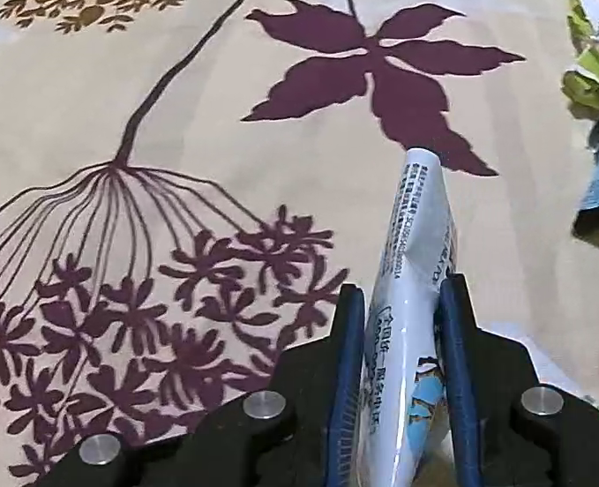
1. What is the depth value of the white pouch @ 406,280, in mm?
I'd estimate 117 millimeters.
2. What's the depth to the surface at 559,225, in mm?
That's 175 millimeters.
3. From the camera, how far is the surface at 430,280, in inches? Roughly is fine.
The surface at 430,280 sits about 5 inches away.
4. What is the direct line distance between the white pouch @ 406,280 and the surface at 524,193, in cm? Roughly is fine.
Approximately 9 centimeters.
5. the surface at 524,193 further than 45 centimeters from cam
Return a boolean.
False
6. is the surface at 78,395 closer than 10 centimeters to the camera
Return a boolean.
False
